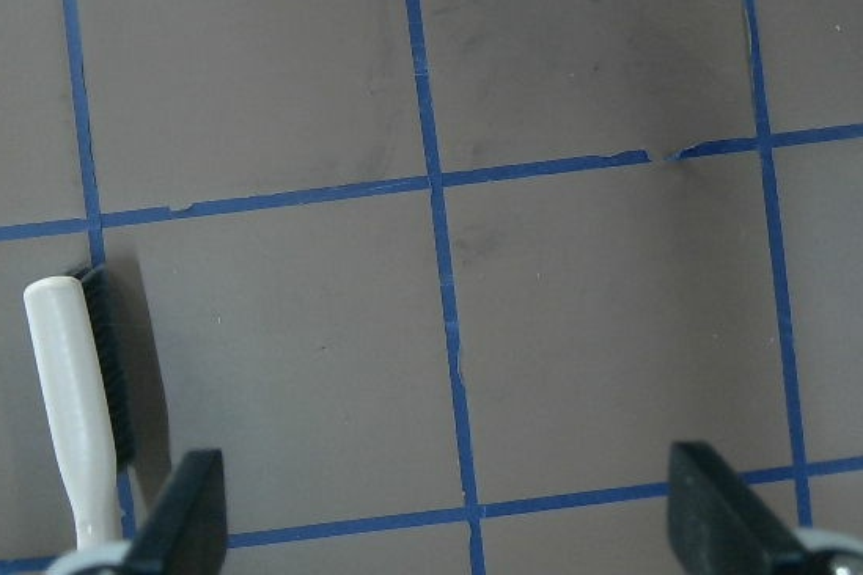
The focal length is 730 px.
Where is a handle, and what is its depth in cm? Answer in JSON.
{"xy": [55, 299], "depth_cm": 46.3}
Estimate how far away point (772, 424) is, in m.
0.524
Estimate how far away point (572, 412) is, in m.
0.523
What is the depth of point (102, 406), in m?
0.472
